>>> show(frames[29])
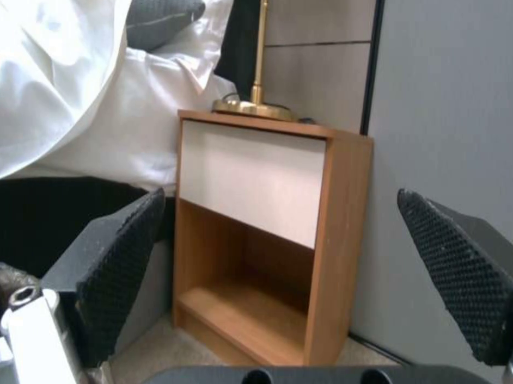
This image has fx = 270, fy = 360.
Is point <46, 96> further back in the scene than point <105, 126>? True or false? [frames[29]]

false

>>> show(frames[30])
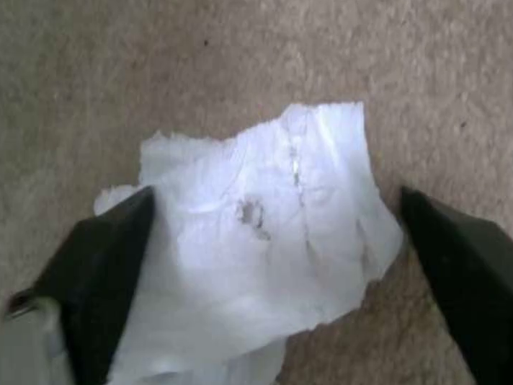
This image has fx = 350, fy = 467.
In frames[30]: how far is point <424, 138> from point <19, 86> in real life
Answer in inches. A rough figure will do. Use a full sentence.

Measured point to point, point <19, 86> and point <424, 138> are 7 in apart.

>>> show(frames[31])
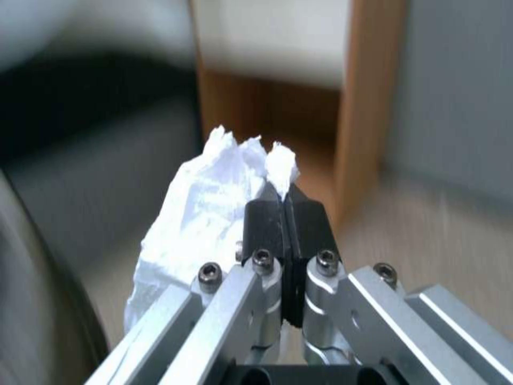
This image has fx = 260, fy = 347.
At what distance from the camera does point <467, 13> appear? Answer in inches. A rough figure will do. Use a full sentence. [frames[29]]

From the lens, point <467, 13> is about 22 in away.

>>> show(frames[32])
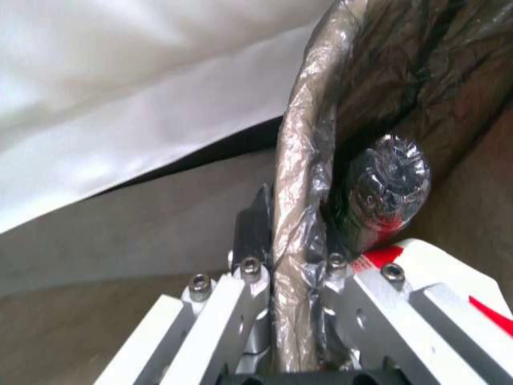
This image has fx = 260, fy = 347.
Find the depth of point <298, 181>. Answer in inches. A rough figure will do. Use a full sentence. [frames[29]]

Relative to the camera, point <298, 181> sits at a depth of 19 in.

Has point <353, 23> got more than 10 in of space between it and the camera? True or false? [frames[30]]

false

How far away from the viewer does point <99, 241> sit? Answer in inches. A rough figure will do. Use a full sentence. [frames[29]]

The z-distance from the camera to point <99, 241> is 3 in.

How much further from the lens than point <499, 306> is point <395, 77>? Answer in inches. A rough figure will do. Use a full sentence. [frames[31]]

Measured from the camera, point <395, 77> sits behind point <499, 306> by 9 in.

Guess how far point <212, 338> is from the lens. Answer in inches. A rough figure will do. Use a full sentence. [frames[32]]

Point <212, 338> is at a depth of 3 in.

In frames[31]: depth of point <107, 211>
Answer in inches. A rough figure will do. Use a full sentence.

In camera coordinates, point <107, 211> has a depth of 22 in.

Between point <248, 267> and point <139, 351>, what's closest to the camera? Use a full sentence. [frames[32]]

Of point <139, 351> and point <248, 267>, the one nearer the lens is point <139, 351>.

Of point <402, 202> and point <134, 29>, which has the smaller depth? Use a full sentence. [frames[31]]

Between point <402, 202> and point <134, 29>, the one that comes first in depth is point <134, 29>.

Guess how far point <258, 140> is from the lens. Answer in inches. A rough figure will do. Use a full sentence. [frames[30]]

The range from the camera to point <258, 140> is 5 in.

